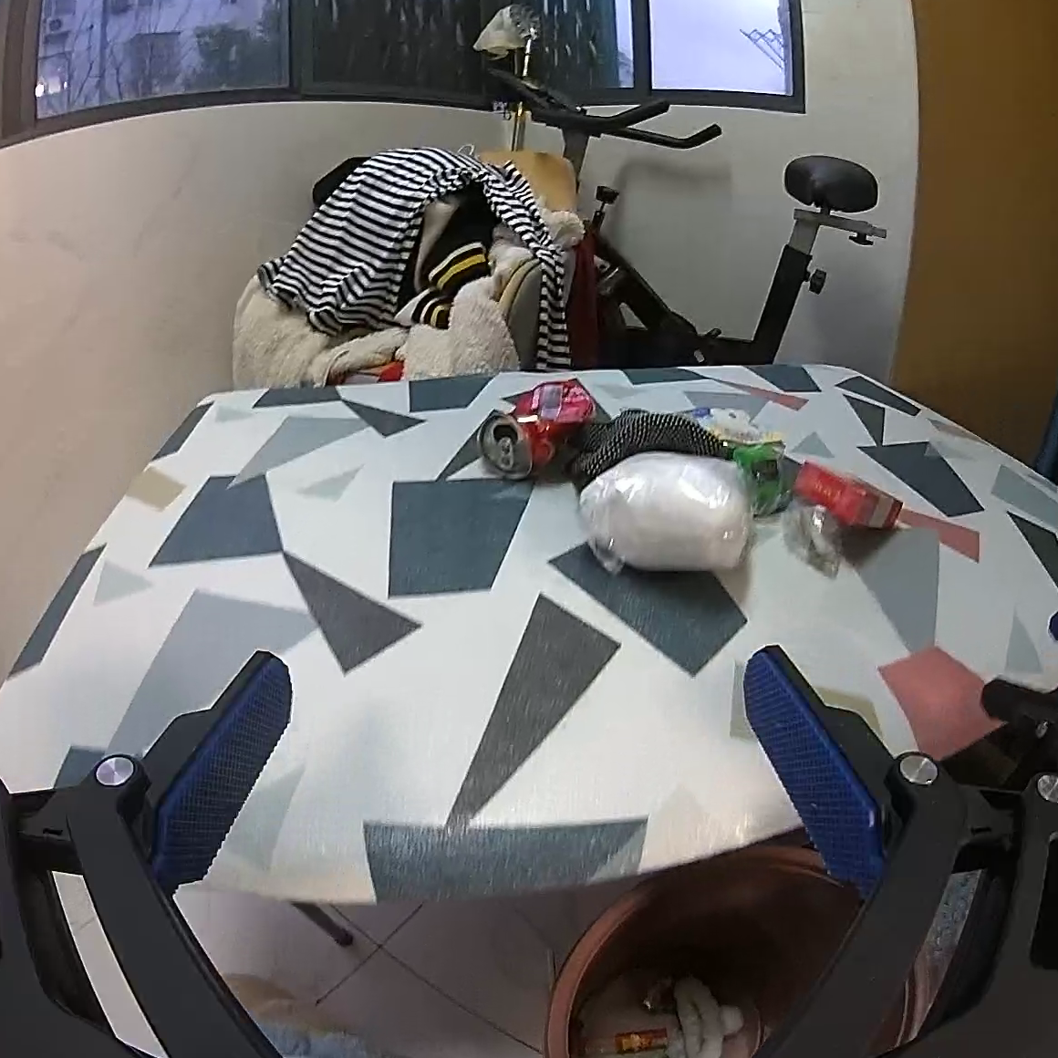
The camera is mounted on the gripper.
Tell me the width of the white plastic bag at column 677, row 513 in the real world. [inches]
2.8 in.
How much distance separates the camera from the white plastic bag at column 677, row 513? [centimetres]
30.7 cm.
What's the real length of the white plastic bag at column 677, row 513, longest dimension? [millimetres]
104 mm.
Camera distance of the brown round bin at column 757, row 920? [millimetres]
335 mm.
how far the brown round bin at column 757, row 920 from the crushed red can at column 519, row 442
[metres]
0.456 m.
